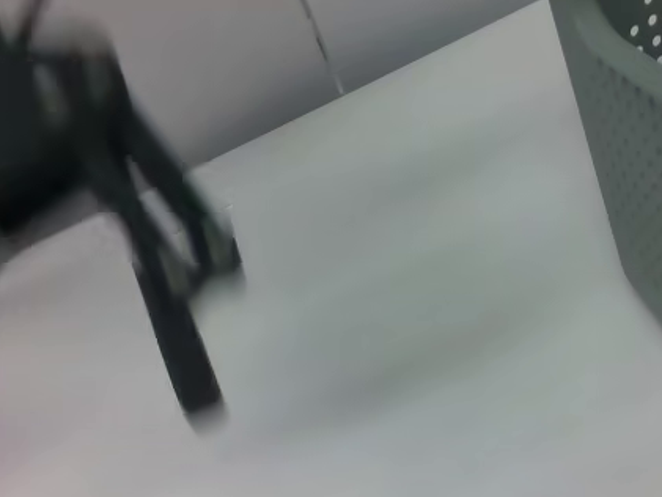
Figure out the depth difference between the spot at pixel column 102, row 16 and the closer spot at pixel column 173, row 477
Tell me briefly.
24.7 centimeters farther.

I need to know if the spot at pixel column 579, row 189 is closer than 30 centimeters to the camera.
No

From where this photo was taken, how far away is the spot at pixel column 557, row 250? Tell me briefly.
About 49.9 centimeters from the camera.

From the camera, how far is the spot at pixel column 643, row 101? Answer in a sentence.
It's roughly 31.9 centimeters from the lens.

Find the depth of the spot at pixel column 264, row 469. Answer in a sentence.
It's 45.9 centimeters away.

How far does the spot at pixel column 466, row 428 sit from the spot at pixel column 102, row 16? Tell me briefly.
Just about 45.4 centimeters.

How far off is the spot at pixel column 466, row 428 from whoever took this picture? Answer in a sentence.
It's about 42.7 centimeters away.

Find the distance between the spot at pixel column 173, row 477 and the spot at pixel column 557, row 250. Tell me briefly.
roughly 23.0 centimeters

